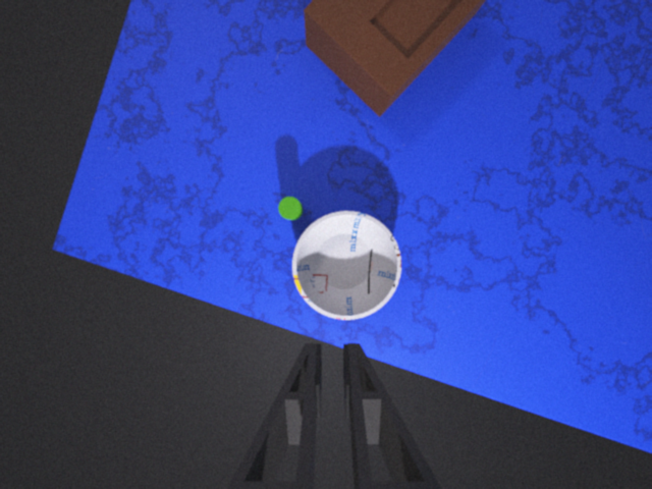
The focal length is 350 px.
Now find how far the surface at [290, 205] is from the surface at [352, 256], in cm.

9

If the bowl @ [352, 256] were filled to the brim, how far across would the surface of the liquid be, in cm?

10

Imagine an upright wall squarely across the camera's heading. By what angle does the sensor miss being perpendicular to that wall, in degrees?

4

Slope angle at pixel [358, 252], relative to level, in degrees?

0

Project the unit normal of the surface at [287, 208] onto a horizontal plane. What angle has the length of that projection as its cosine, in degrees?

90

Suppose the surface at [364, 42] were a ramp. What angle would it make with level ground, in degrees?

0

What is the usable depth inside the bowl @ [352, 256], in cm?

4

